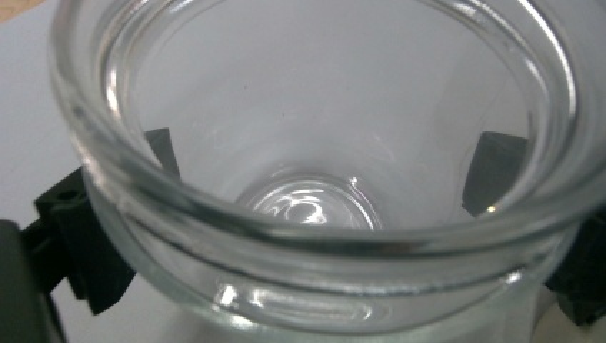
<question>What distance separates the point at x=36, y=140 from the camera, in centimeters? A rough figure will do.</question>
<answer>about 16 cm</answer>
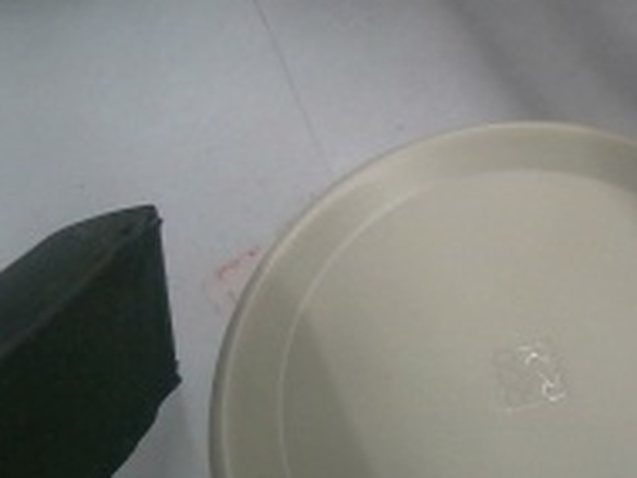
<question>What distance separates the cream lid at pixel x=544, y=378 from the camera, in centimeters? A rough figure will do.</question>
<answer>about 9 cm</answer>
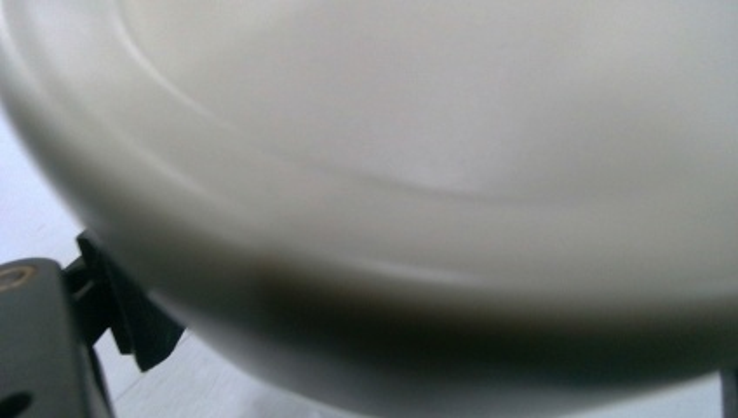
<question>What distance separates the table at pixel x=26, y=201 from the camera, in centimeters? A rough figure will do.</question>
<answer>about 19 cm</answer>
